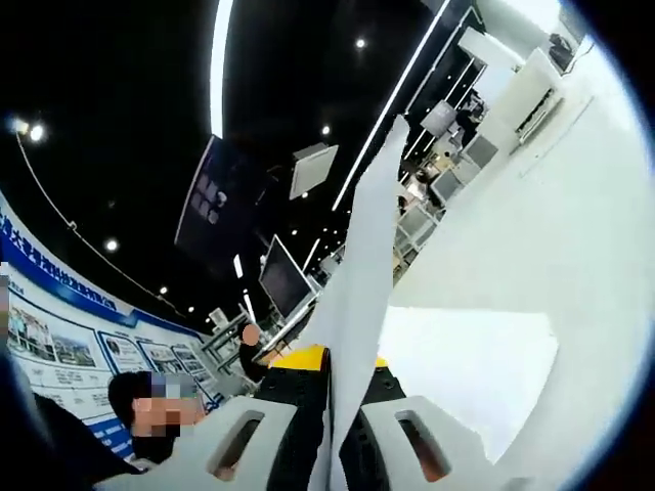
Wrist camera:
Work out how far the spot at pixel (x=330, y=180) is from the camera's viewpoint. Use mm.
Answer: I'd say 4614 mm.
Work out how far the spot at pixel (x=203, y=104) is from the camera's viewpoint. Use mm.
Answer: I'd say 1531 mm.
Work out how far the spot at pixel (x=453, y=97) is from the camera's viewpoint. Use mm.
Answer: I'd say 4076 mm.
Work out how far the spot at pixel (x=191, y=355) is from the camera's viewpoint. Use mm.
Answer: I'd say 2990 mm.
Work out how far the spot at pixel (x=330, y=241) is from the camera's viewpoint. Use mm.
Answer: I'd say 5707 mm.
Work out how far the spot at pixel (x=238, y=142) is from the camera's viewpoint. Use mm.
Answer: I'd say 2263 mm.
